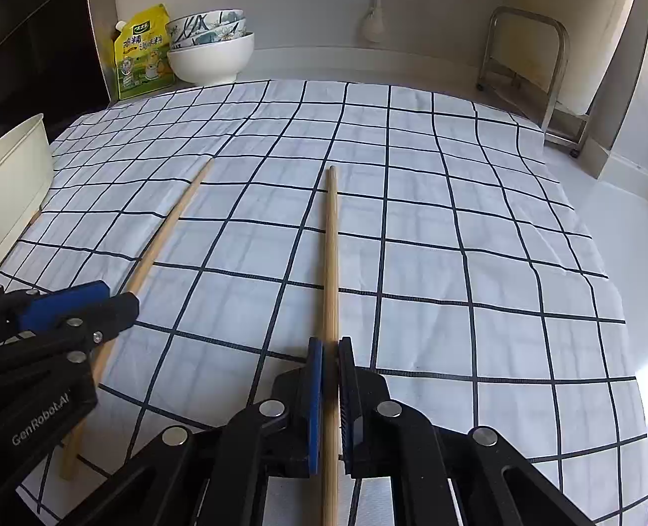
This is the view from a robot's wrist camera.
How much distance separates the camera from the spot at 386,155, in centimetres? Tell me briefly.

Seen from the camera, the spot at 386,155 lies at a depth of 23.3 centimetres.

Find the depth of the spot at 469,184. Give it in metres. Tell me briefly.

Along the camera's viewing axis, the spot at 469,184 is 0.210 metres out.

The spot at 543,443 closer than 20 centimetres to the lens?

Yep.

